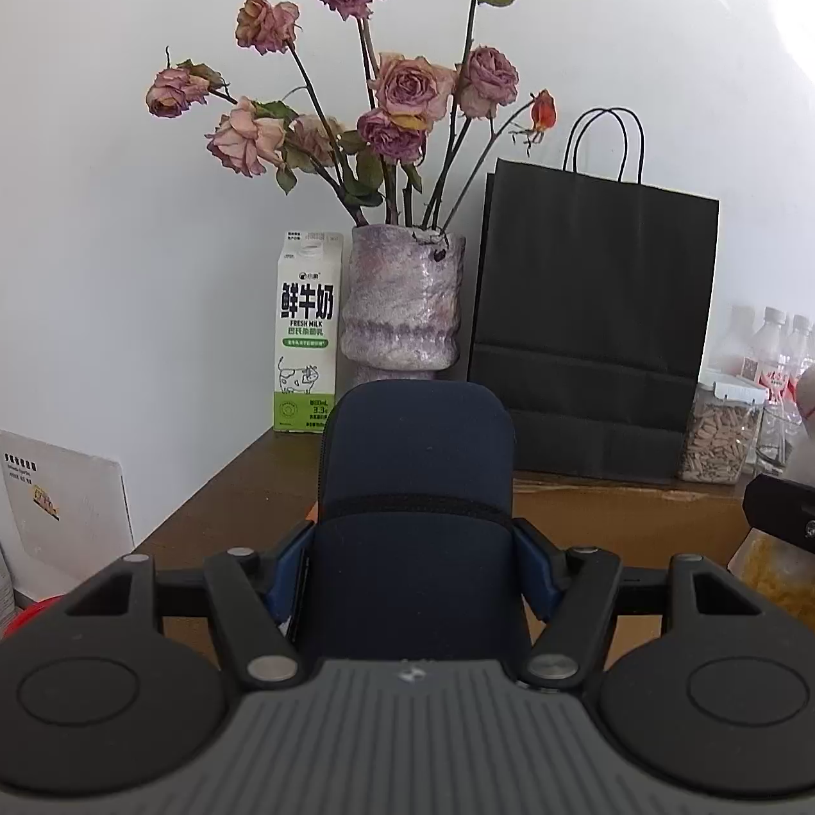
> Where would you grab the cardboard box at (623, 513), its right or left side, to pull it out toward the nearest side edge of the image?
right
> Sliding the camera sideways to centre the cardboard box at (623, 513), which way should it move, right or left?
right
